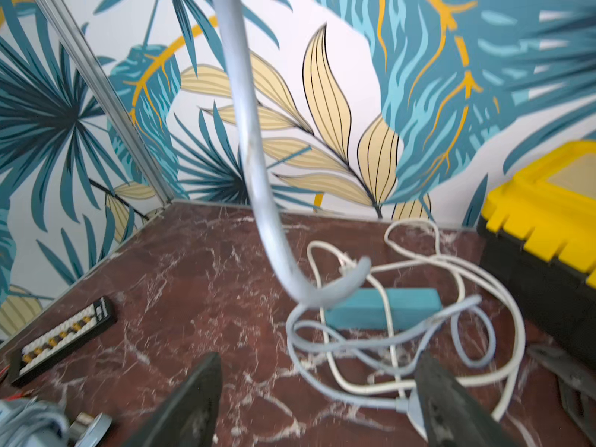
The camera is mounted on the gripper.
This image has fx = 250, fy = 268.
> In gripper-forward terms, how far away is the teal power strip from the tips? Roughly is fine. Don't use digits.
one hundred ninety-five millimetres
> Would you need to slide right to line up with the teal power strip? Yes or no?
yes
